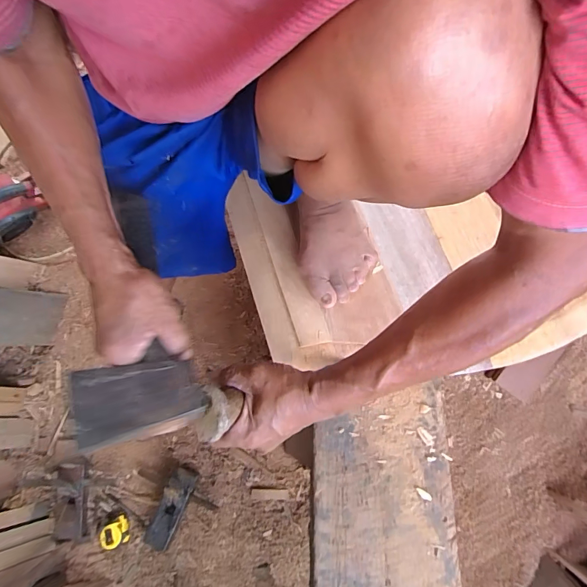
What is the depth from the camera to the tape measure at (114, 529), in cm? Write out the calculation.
Opposite edges: (115, 516), (115, 549)
True span parallel to the image plane ≈ 8.2 cm
Span in pixels = 549 − 516 = 33 px
Focal length ≈ 390 px
Distance from the camera = focal length × true span ÷ span in pixels = 390 × 8.2 ÷ 33 = 96.9 cm
